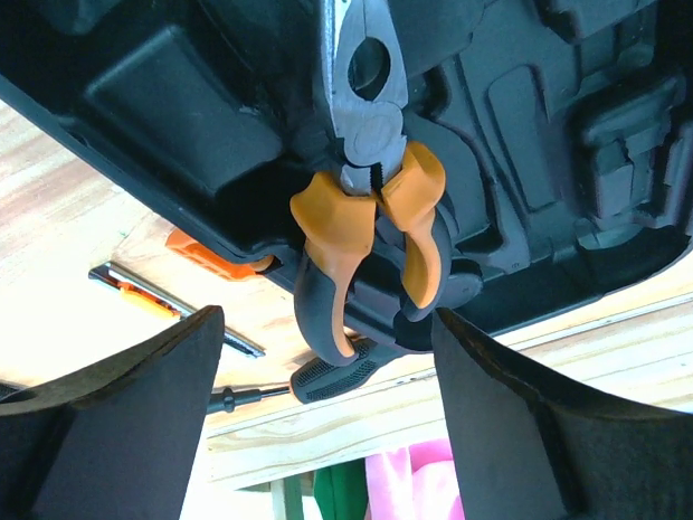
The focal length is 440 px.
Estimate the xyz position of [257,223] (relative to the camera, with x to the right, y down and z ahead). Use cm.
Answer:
(-2.6, -1.1, 12.7)

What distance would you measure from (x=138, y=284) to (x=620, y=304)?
1.097 feet

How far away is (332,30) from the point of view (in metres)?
0.08

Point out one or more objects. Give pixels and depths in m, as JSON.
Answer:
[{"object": "pliers", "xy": [361, 149], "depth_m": 0.099}, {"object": "open tool case", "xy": [181, 114], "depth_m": 0.092}]

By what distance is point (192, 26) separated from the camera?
0.08 m

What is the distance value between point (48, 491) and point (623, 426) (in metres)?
0.08

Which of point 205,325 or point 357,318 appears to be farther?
point 357,318

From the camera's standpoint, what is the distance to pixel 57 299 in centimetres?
18.8

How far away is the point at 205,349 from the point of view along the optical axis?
12.8 cm

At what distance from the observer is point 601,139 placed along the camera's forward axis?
0.14 m

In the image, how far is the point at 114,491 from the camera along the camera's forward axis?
79 millimetres

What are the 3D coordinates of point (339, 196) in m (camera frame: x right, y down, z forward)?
(-0.002, -0.016, 0.108)

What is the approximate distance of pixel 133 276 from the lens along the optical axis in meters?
0.18

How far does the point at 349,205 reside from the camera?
0.11m

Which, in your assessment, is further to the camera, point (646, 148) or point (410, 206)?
point (646, 148)

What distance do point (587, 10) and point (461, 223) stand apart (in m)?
0.10

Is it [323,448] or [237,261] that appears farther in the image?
[323,448]

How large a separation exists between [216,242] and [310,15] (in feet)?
0.20
